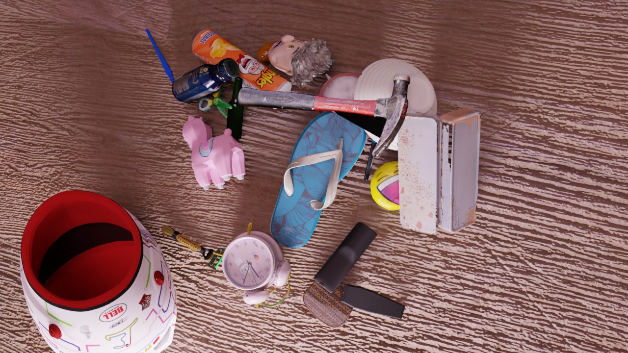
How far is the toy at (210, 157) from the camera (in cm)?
89.5
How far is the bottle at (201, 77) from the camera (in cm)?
89.6
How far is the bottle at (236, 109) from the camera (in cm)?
89.8
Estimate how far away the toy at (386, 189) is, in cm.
85.1
